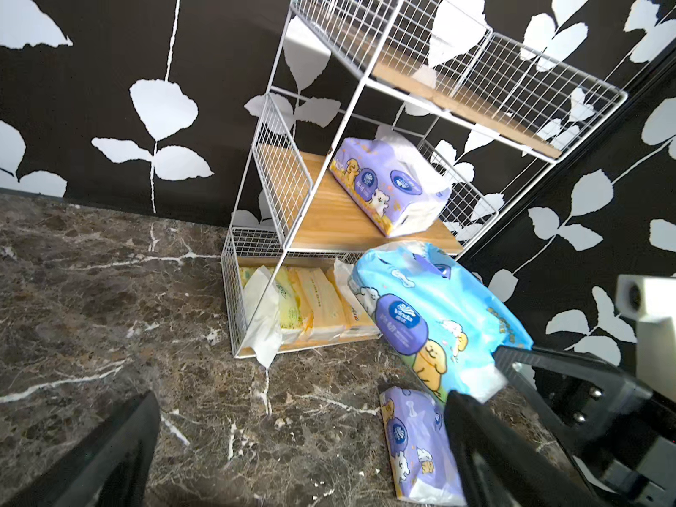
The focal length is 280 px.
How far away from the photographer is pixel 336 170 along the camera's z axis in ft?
1.357

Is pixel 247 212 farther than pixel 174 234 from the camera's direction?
Yes

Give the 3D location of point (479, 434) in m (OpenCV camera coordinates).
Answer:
(0.038, 0.046, 0.083)

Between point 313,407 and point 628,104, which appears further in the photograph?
point 628,104

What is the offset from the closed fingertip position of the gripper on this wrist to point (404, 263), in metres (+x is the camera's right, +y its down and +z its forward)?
(0.072, -0.040, 0.181)

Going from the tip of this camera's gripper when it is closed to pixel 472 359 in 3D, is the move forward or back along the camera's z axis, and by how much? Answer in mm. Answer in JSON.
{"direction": "forward", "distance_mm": 141}

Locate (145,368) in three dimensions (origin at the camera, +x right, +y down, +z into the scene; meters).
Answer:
(-0.267, 0.149, 0.369)

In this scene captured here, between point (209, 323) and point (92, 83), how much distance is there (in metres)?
0.385

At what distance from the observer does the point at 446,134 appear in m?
0.640

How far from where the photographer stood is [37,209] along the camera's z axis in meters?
0.424

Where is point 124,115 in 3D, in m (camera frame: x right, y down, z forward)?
(-0.349, -0.211, 0.421)

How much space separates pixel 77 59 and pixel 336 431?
25.00 inches

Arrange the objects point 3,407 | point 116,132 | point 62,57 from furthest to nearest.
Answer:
1. point 116,132
2. point 62,57
3. point 3,407

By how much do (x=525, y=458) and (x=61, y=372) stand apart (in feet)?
1.542

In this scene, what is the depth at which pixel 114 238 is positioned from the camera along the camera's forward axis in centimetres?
45.9

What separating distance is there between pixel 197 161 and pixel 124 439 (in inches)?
21.01

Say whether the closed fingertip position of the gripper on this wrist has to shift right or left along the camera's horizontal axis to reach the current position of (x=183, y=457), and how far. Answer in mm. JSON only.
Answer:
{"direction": "left", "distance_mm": 179}

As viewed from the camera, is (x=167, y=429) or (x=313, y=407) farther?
(x=313, y=407)

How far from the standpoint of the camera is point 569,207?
0.774m

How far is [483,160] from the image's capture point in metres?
0.728

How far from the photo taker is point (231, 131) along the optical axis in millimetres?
495

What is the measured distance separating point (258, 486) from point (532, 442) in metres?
0.565

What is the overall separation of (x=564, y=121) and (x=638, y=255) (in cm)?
31.1

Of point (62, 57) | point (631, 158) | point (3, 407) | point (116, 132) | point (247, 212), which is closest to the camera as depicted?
point (3, 407)

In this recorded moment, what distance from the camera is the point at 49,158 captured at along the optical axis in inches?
16.87

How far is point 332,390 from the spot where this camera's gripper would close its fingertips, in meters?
0.426

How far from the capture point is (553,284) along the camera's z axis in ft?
2.582
